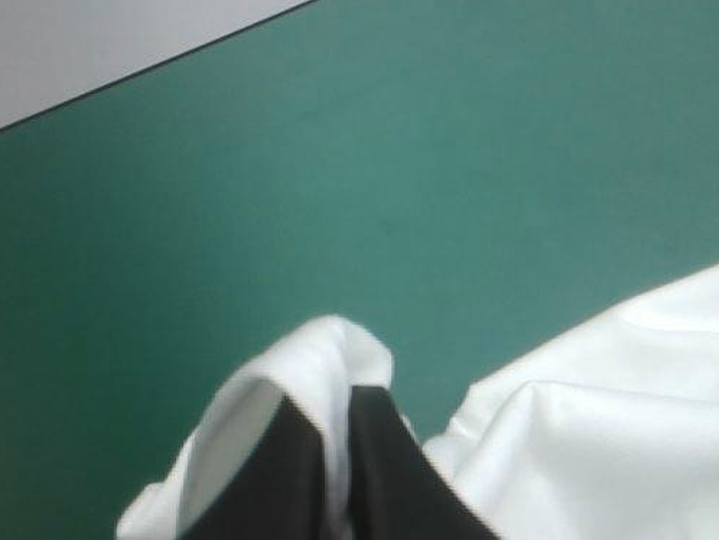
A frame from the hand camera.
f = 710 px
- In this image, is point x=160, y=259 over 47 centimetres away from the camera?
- No
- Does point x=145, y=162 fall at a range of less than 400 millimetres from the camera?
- Yes
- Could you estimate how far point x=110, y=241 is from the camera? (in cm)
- 27.1 centimetres
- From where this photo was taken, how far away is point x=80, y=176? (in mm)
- 284 millimetres
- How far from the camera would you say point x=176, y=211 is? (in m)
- 0.275 metres
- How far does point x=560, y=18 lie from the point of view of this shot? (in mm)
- 301 millimetres
